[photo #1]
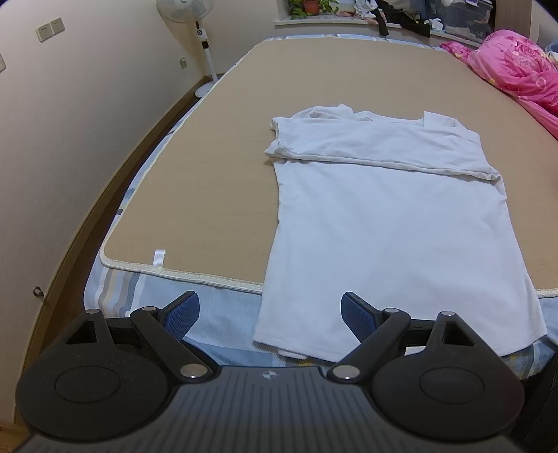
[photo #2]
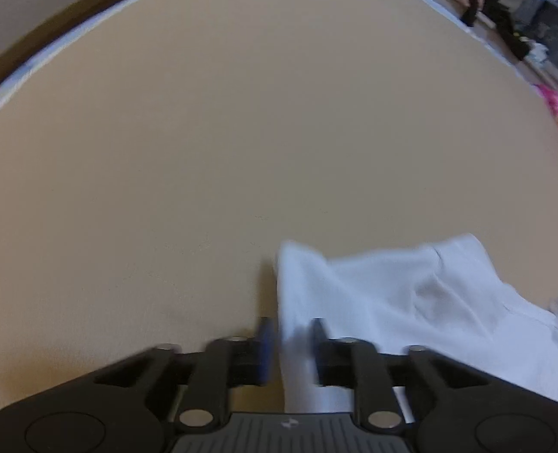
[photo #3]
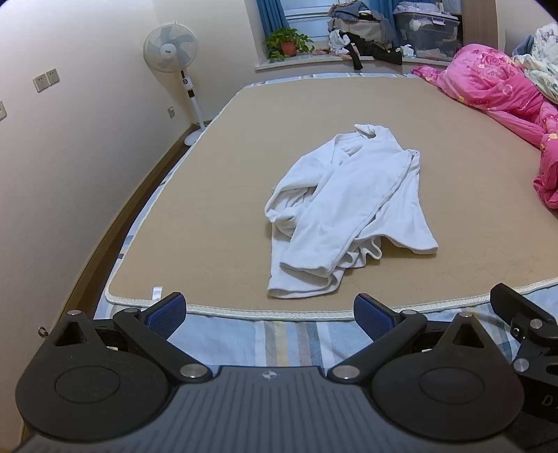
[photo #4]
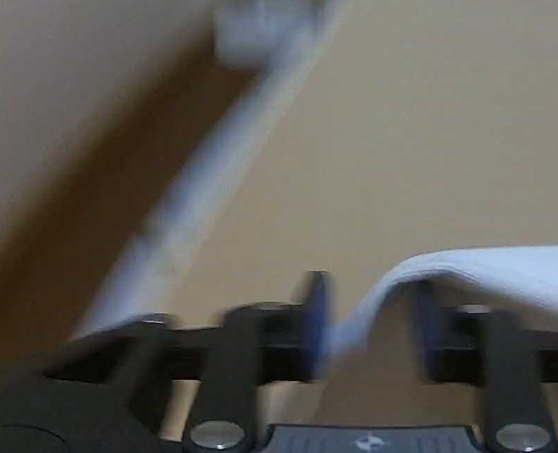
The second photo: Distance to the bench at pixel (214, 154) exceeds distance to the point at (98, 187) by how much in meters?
Looks like 0.044 m.

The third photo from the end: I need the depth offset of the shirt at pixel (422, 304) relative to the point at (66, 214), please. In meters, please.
0.034 m behind.

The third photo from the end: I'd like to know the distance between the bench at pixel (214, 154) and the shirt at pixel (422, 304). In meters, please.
About 0.196 m apart.

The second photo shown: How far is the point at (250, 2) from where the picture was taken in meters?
It's about 0.397 m away.

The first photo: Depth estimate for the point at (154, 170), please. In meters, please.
It's 0.567 m away.

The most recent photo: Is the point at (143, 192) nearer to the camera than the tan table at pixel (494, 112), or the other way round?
The tan table at pixel (494, 112), by the look of it.

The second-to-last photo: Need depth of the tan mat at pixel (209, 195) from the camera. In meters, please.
Roughly 0.661 m.

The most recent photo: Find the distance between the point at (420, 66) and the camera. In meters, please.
About 0.808 m from the camera.

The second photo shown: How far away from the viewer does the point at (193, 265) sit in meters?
Around 0.196 m.

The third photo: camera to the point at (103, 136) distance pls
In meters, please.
Close to 1.348 m.

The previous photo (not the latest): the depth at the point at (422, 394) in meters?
The camera is 0.045 m from the point at (422, 394).

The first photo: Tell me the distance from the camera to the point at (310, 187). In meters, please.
The depth is 0.437 m.

